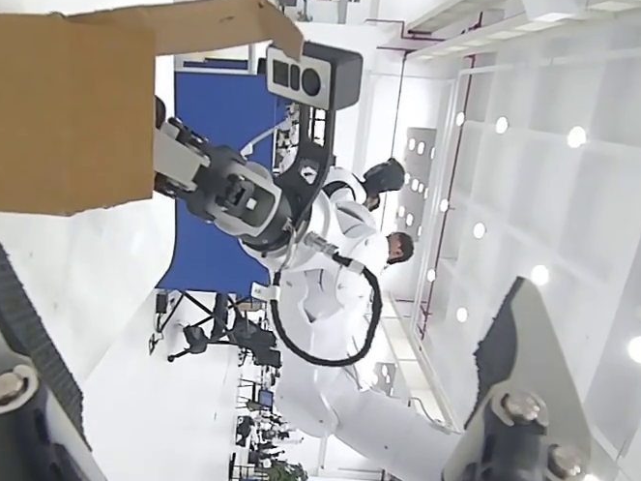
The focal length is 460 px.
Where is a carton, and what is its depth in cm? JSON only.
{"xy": [6, 112], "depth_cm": 19.4}
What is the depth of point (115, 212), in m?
0.466
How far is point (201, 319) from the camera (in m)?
3.897
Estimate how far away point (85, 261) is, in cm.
40.5
